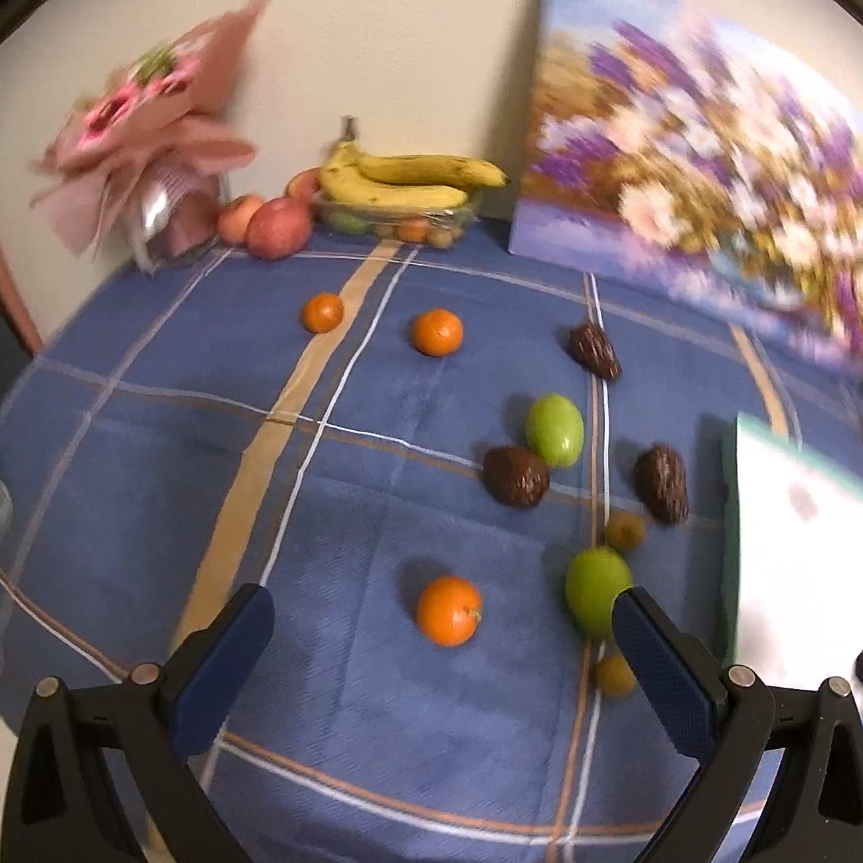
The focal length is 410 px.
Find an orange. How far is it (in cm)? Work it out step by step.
Location: (449, 607)
Opposite edges: (433, 642), (464, 579)
Size in pixels = √((464 − 433)² + (642 − 579)²) = 70 px
Real size ≈ 3.4 cm
Distance = focal length × real size ÷ size in pixels = 410 × 3.4 ÷ 70 = 19.9 cm
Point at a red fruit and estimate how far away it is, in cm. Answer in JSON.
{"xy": [279, 229], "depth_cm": 35.9}
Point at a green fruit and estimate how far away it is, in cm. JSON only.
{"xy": [556, 423], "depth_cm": 24.6}
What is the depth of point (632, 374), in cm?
31.7
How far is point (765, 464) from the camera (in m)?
0.28
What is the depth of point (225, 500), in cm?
23.7
